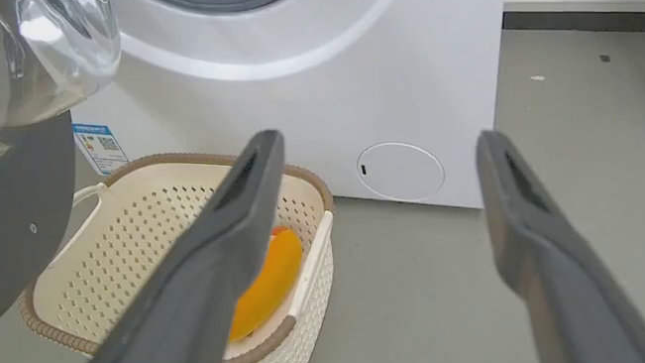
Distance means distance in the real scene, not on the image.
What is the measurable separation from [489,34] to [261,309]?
386 millimetres

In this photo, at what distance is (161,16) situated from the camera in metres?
0.564

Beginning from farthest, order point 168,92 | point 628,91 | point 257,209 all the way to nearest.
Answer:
point 628,91, point 168,92, point 257,209

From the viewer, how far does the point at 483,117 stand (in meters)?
0.524

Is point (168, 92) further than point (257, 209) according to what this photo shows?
Yes

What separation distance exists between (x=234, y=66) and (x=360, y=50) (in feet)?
0.548

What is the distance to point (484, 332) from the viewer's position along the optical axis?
0.567 metres

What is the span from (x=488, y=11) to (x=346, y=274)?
0.376m

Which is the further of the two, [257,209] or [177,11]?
[177,11]

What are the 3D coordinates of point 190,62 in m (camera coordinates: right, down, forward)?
(-0.160, -0.145, 0.597)

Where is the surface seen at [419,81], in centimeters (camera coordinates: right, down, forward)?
(10.5, -10.8, 51.3)

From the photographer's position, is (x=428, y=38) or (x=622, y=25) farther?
(x=622, y=25)

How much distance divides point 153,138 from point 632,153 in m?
0.708

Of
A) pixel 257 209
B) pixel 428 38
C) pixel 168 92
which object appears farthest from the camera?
pixel 168 92

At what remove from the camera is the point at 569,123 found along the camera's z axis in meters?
0.761

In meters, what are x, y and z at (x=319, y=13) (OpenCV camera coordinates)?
(-0.004, -0.178, 0.502)

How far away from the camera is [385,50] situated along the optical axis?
1.617 ft

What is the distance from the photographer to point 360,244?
67.8 cm

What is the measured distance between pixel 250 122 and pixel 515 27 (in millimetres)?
629

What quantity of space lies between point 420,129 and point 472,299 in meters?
0.216

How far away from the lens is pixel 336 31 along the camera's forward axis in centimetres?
51.0

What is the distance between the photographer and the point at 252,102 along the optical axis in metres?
0.606

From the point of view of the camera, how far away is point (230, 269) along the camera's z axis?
85 mm
